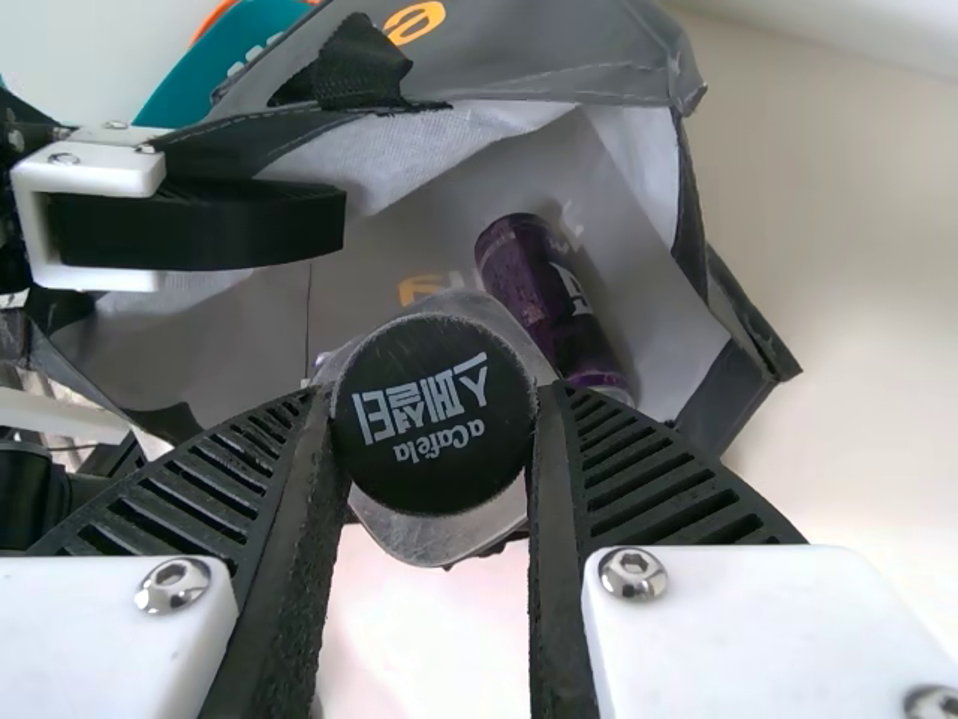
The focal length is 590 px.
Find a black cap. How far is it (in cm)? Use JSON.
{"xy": [434, 400], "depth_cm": 10.8}
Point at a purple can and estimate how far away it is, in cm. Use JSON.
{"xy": [524, 258], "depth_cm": 35.0}
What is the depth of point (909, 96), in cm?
35.7
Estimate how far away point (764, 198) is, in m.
0.378
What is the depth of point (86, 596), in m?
0.061
